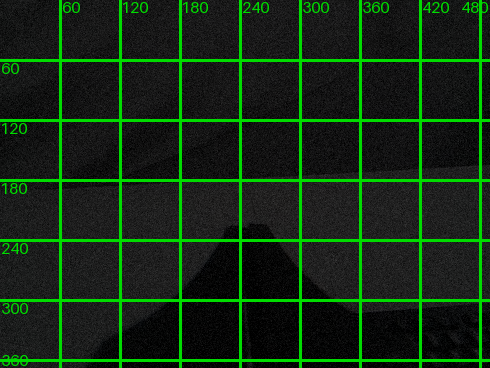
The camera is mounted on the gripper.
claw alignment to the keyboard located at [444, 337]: 113 millimeters to the right, then 95 millimeters down
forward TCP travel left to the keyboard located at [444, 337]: 68 millimeters
